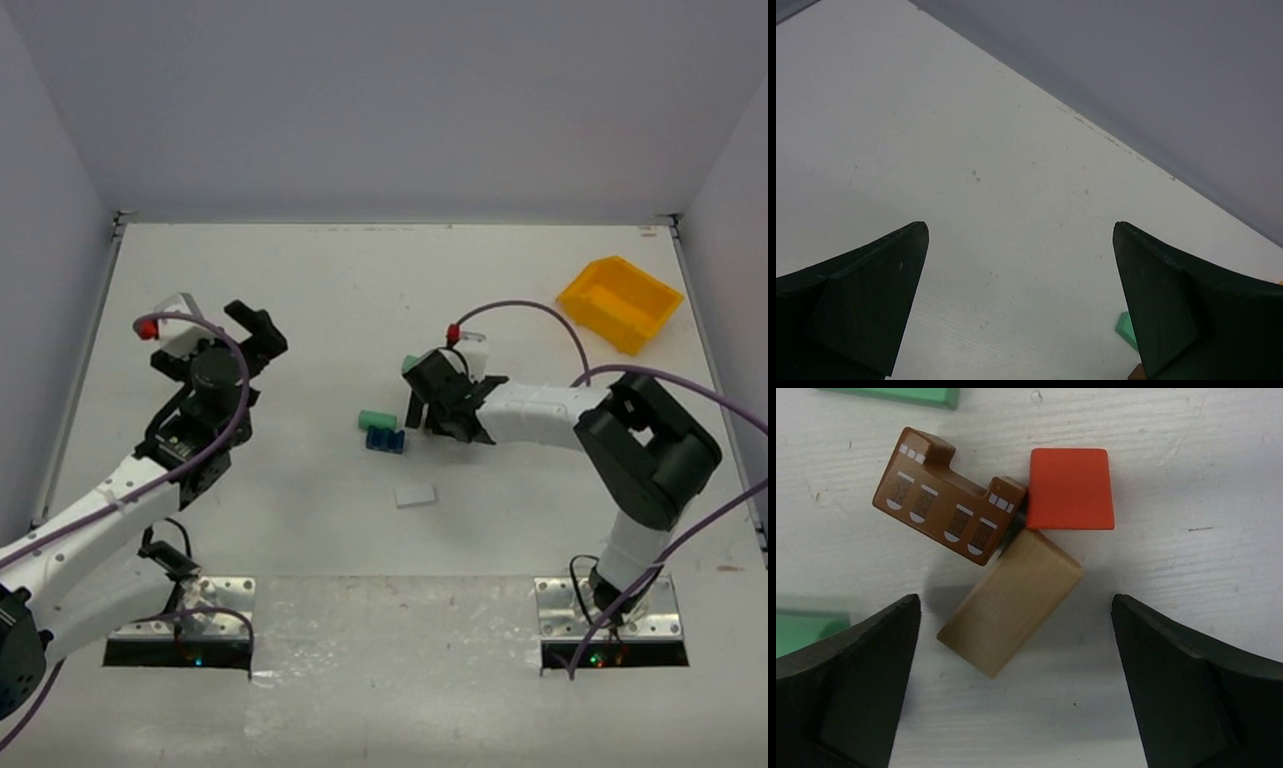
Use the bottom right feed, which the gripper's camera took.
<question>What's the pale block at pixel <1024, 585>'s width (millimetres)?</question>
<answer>29 mm</answer>
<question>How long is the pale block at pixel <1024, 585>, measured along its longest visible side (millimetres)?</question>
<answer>59 mm</answer>
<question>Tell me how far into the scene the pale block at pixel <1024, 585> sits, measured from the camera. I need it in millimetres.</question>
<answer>137 mm</answer>
